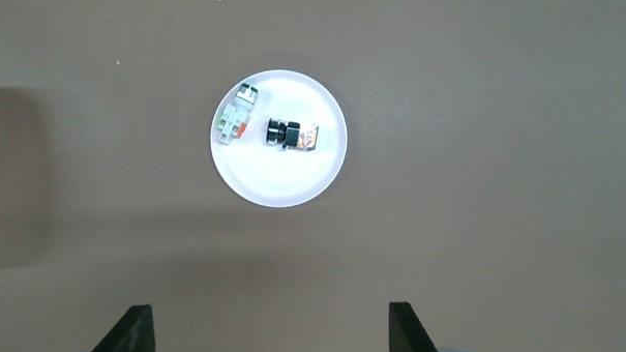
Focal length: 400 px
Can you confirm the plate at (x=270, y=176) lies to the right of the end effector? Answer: No
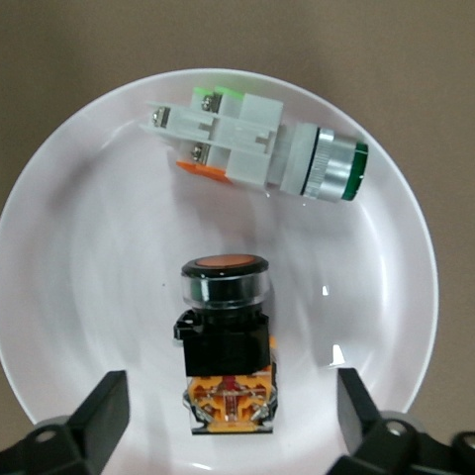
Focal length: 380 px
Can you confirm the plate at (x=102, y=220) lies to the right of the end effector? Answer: No
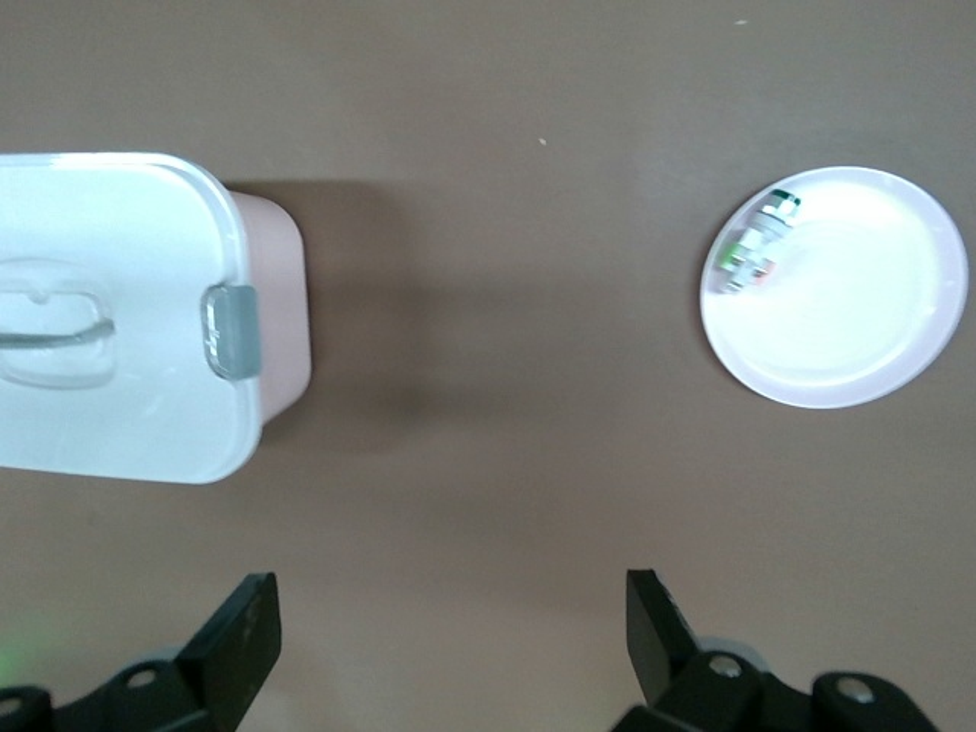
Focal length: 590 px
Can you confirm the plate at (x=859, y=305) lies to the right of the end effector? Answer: Yes
